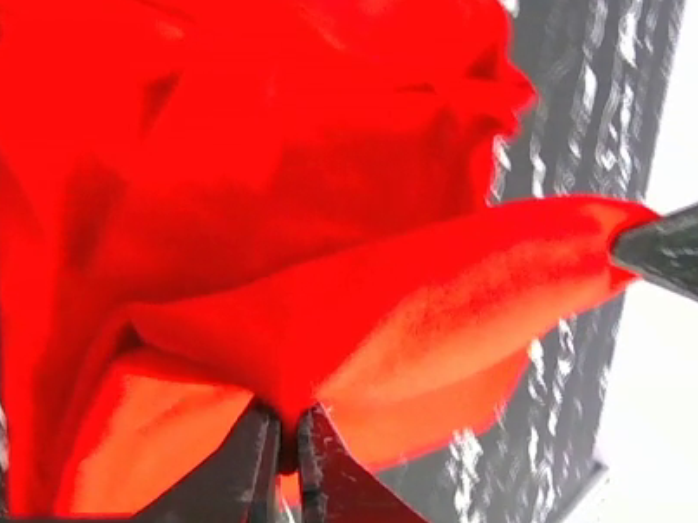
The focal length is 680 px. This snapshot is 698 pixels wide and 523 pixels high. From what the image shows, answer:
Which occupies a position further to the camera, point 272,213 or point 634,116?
point 634,116

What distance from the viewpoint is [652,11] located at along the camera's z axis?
0.52 metres

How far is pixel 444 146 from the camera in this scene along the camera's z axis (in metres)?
0.33

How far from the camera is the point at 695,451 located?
0.72 metres

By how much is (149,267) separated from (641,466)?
71.6cm

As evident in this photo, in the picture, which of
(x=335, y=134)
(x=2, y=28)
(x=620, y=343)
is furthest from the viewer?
(x=620, y=343)

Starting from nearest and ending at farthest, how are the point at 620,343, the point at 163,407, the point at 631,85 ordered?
the point at 163,407 < the point at 631,85 < the point at 620,343

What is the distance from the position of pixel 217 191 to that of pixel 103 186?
42mm

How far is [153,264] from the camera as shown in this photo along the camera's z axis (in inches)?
8.77

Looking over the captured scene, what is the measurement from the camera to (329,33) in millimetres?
260

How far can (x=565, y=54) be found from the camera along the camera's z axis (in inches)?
17.01

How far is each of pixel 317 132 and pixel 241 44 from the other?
0.162 feet

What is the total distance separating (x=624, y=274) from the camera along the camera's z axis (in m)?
0.29

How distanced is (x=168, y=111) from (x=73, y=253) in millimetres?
56

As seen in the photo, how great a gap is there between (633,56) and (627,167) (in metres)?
0.09

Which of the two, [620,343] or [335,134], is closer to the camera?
[335,134]

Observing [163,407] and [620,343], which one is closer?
[163,407]

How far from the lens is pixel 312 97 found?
26.5cm

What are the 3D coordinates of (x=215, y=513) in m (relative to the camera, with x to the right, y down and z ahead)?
(-0.016, 0.031, 0.079)

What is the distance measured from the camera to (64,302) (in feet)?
0.69

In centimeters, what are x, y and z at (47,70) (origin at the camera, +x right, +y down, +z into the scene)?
(-8.5, -5.4, 19.0)

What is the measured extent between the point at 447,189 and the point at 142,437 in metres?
0.20

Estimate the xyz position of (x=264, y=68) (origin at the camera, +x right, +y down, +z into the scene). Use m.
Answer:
(-0.030, -0.068, 0.245)
